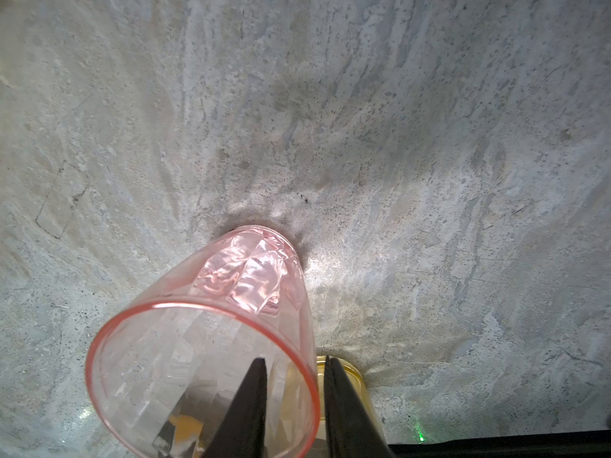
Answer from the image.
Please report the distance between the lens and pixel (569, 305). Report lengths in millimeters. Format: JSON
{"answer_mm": 175}
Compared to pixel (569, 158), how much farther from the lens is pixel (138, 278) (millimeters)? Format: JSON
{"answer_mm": 36}
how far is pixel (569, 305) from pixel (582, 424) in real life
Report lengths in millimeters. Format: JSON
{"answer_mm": 110}
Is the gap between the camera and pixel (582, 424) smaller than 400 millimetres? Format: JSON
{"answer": true}
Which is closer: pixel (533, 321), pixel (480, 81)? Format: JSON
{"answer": "pixel (480, 81)"}
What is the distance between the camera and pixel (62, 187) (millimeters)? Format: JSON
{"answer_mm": 159}
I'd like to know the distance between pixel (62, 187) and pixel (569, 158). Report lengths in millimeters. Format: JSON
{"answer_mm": 299}
